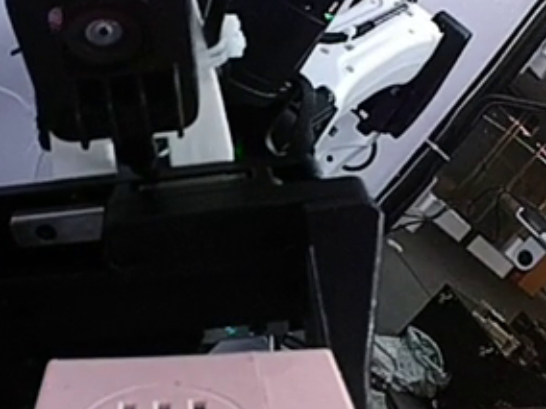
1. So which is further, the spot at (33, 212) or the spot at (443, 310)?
spot at (443, 310)
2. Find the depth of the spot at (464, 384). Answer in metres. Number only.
3.55
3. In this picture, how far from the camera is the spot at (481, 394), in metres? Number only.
3.53
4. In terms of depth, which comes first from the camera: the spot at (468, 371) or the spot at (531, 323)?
spot at (468, 371)
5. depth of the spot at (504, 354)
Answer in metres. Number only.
3.52
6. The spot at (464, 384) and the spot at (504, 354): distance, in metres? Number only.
0.28
